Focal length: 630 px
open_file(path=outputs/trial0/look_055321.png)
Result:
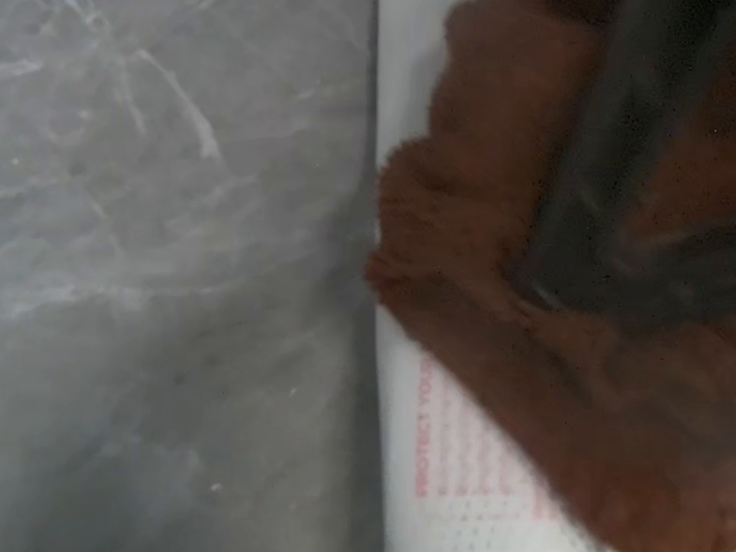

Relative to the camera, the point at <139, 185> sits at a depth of 13.7 centimetres.
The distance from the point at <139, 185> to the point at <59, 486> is 5.4 centimetres.
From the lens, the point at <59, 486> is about 12.2 centimetres away.
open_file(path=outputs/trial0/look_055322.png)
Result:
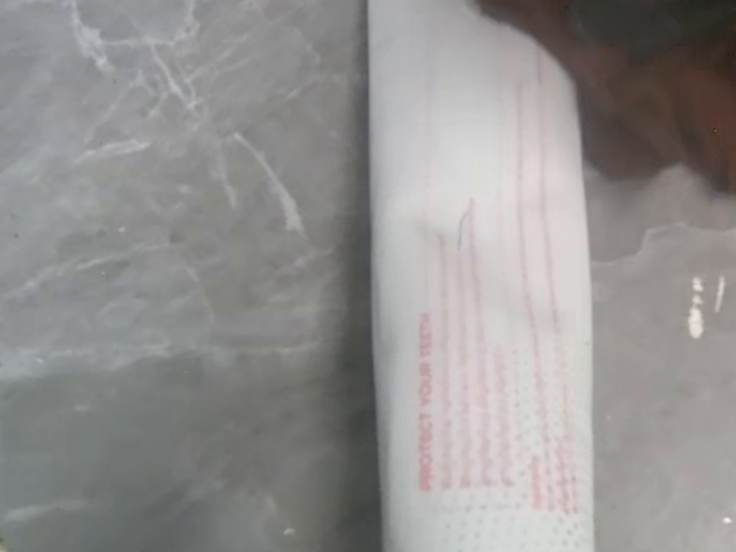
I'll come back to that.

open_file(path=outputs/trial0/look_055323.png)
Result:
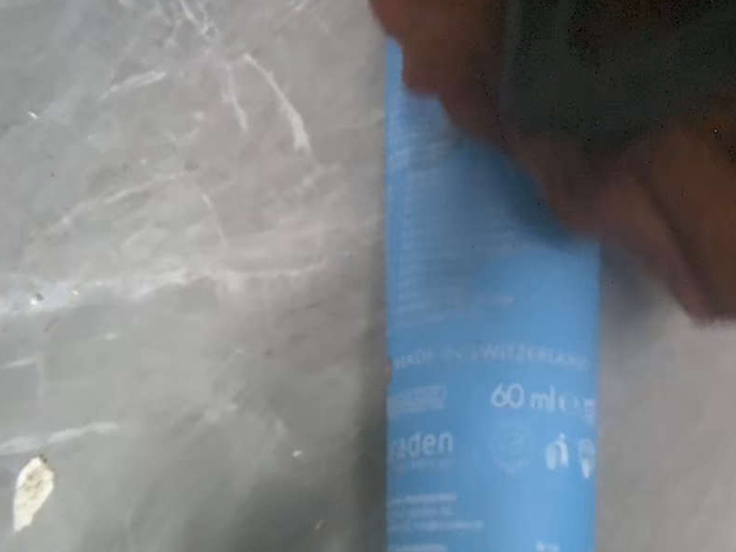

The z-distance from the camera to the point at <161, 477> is 13.2 centimetres.
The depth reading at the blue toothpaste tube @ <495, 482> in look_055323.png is 9.1 centimetres.
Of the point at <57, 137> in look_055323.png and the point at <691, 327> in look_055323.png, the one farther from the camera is the point at <57, 137> in look_055323.png.
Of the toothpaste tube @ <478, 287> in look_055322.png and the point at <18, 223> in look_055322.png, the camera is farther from the point at <18, 223> in look_055322.png.
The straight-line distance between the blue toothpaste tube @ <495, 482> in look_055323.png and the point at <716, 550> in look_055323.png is 4.0 centimetres.
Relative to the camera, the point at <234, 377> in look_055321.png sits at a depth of 12.2 centimetres.
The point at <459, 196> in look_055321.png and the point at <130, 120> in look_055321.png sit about 7.6 centimetres from each other.
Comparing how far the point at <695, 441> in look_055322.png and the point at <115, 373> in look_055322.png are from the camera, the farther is the point at <115, 373> in look_055322.png.
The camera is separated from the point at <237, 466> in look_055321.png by 11.7 centimetres.
